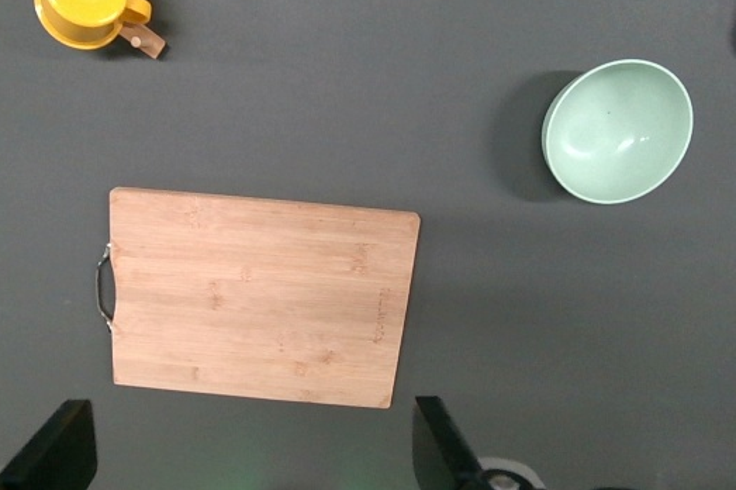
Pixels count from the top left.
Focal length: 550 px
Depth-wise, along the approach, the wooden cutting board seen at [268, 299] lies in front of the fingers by 44 centimetres.
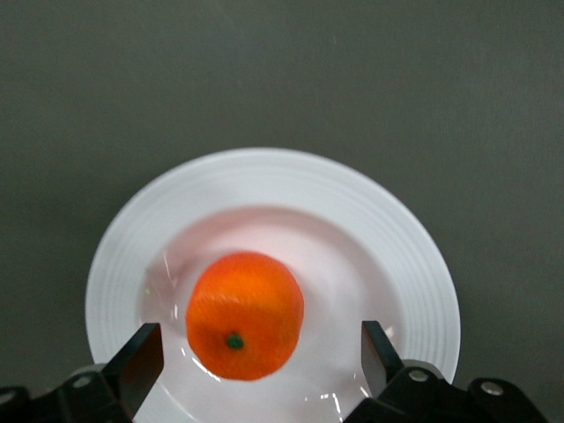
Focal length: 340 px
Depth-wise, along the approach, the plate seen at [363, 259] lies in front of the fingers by 4 centimetres.
